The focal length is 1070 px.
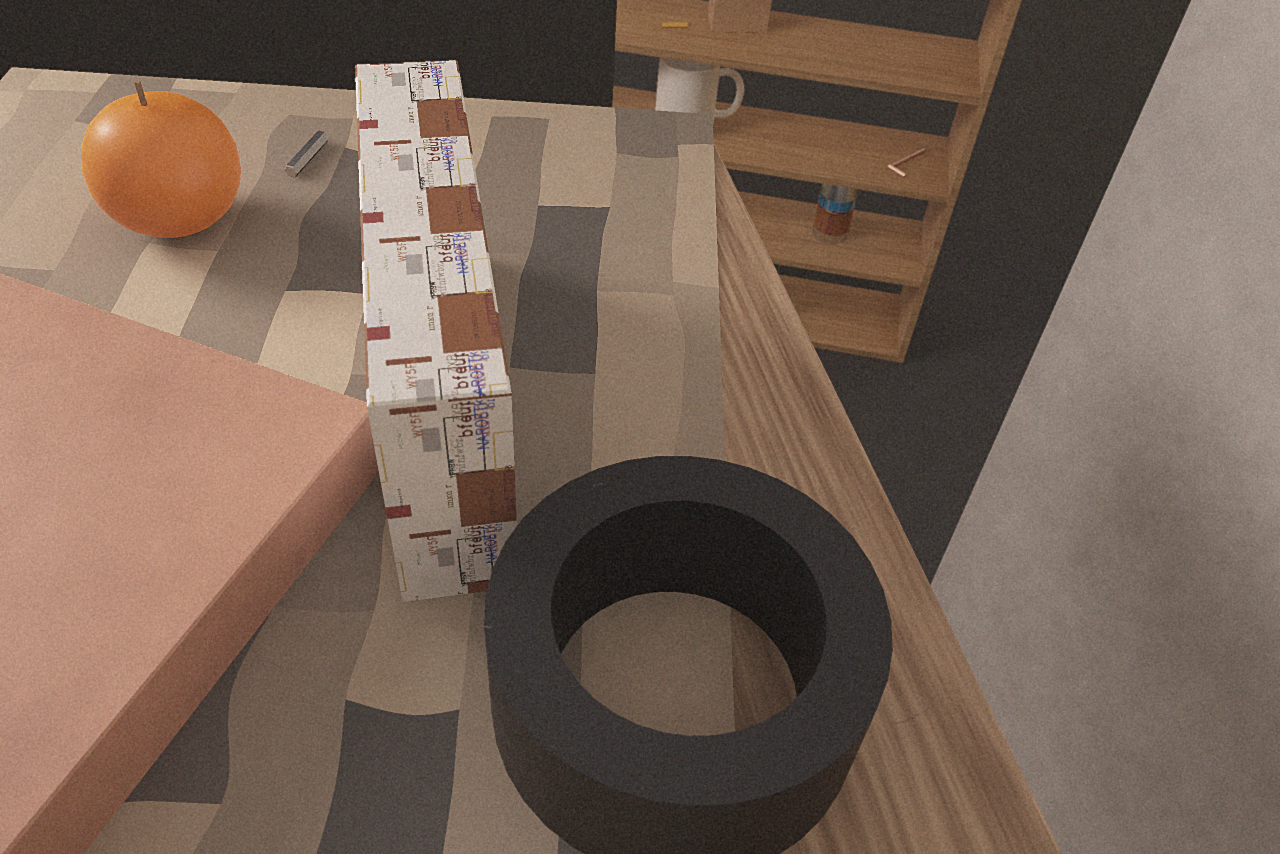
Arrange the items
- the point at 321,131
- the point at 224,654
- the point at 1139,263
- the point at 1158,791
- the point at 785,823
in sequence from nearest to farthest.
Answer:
1. the point at 785,823
2. the point at 224,654
3. the point at 321,131
4. the point at 1139,263
5. the point at 1158,791

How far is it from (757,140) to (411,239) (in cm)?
124.7

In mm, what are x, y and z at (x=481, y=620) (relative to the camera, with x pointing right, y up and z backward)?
(-51, -62, -344)

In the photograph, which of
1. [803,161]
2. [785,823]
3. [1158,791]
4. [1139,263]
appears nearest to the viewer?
[785,823]

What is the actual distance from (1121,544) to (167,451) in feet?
1.890

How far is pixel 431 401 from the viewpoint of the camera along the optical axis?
0.283 m

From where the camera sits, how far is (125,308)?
1.425 ft

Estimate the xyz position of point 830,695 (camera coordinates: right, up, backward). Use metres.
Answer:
(0.050, -0.070, -0.279)

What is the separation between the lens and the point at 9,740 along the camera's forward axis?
0.275 metres

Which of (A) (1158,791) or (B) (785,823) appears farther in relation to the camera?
(A) (1158,791)

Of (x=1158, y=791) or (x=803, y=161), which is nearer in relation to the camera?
(x=1158, y=791)

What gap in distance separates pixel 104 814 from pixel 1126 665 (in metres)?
0.616

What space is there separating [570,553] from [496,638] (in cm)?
3.5

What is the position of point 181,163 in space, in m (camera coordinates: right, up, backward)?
(-0.184, 0.106, -0.430)

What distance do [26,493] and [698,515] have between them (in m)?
0.207

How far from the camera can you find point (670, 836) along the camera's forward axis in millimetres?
271

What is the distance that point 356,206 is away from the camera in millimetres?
490

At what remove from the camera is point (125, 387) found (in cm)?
36.2

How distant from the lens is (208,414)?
35.6 centimetres

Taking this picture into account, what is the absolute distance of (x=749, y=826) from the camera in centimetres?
27.1

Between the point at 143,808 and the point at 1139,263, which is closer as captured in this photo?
the point at 143,808

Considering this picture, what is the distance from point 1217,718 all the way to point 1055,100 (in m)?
1.905

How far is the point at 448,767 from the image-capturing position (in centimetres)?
31.0
